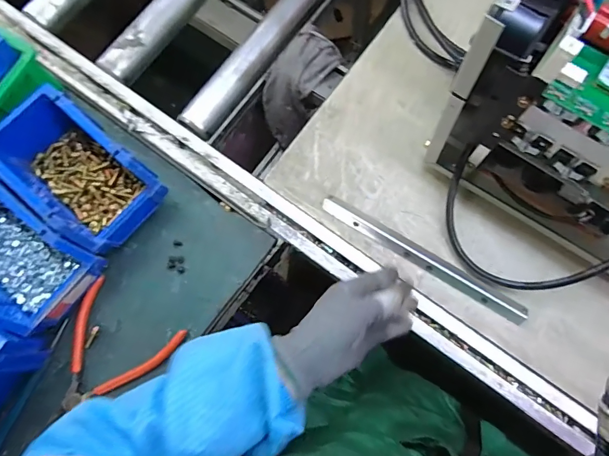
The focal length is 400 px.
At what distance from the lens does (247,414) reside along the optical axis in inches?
12.72

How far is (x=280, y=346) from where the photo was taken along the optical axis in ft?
1.142

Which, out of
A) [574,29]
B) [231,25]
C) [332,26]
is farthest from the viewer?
[332,26]

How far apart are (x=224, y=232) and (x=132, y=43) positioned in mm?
321

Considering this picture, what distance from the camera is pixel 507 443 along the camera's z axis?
0.489m

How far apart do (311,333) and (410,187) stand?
0.228 metres

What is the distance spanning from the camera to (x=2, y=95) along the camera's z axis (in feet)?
1.504

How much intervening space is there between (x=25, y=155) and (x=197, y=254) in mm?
224

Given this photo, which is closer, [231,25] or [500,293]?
[500,293]

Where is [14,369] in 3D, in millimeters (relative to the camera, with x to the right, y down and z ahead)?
(-281, 138, 417)

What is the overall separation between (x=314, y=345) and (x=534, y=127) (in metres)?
0.272

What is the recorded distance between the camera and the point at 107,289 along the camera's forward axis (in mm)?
464

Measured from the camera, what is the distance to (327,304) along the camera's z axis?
0.364 meters

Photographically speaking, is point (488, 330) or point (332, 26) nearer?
point (488, 330)

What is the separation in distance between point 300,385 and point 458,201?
0.921ft

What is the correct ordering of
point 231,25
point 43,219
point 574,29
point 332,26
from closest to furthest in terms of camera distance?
point 574,29 → point 43,219 → point 231,25 → point 332,26

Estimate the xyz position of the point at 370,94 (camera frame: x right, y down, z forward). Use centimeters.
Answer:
(8.6, -17.1, 51.0)

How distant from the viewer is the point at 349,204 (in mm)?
474

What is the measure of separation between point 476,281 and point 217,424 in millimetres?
301

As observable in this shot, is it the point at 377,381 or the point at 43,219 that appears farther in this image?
the point at 377,381

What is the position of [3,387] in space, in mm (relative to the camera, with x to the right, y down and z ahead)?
(-293, 157, 420)

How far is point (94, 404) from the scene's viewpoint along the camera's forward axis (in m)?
0.326

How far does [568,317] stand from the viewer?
41.6cm
